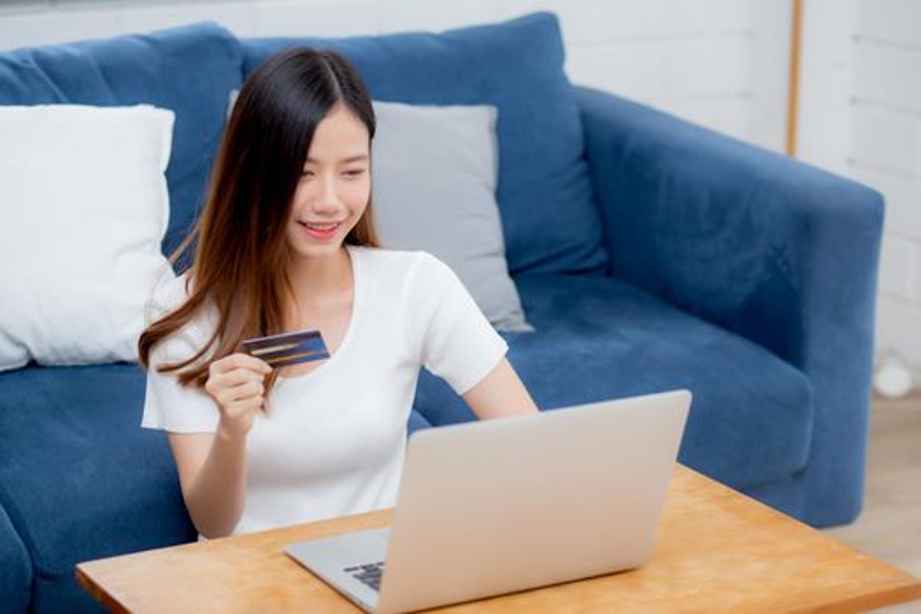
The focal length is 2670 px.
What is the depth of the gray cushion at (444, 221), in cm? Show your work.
Edge pixels: (461, 105), (498, 331)
True size ≈ 38.8 cm
Apparent size = √((498 − 461)² + (331 − 105)²) = 229 px
Depth = focal length × true size / apparent size = 2670 × 38.8 / 229 = 452.4 cm
